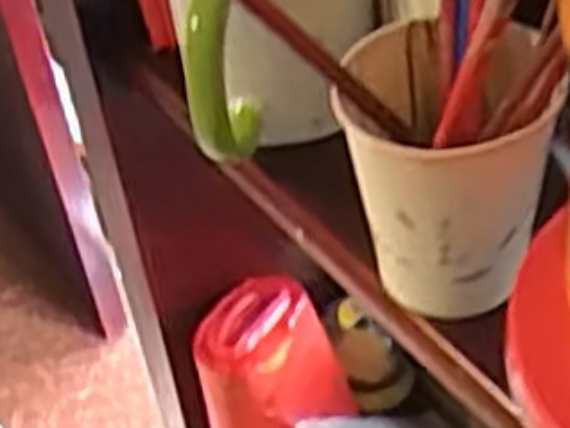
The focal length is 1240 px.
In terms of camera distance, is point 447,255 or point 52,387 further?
point 52,387

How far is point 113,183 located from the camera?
0.635 metres

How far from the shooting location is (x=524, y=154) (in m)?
0.373

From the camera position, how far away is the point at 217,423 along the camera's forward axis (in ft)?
2.257

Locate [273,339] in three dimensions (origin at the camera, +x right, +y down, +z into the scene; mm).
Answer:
(-6, 66, 651)

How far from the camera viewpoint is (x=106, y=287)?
1835mm

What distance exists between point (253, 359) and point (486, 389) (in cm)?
24.3

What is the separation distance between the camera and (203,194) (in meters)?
0.733

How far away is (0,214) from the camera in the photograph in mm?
2100

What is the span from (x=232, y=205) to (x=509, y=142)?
1.228 feet

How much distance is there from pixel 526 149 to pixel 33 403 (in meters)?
1.526

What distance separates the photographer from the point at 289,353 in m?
0.663

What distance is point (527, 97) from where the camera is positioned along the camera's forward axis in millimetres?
383

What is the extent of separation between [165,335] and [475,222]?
1.108 feet

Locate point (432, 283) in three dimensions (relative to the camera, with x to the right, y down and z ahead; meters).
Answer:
(0.051, 0.024, 0.425)

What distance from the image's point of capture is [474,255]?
0.409 meters

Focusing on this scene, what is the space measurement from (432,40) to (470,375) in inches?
4.52

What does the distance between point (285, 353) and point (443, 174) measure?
294mm

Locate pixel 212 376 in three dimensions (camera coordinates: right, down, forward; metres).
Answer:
(-0.038, 0.086, 0.654)
